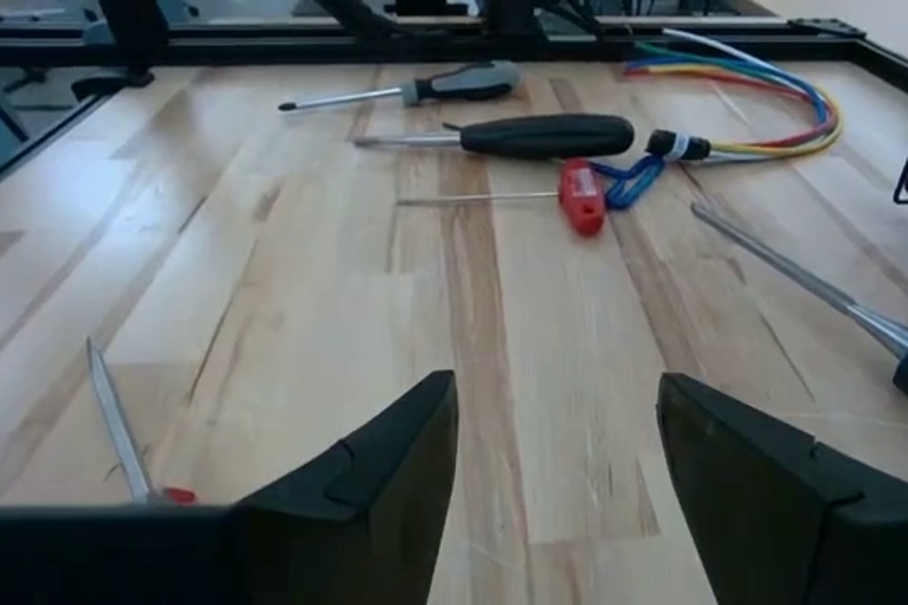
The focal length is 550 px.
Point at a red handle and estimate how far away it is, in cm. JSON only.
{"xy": [580, 194], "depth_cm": 32.4}
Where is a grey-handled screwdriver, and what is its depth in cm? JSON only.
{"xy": [483, 81], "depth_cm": 45.8}
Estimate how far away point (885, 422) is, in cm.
21.7
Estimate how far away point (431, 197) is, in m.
0.344
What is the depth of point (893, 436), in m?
0.213
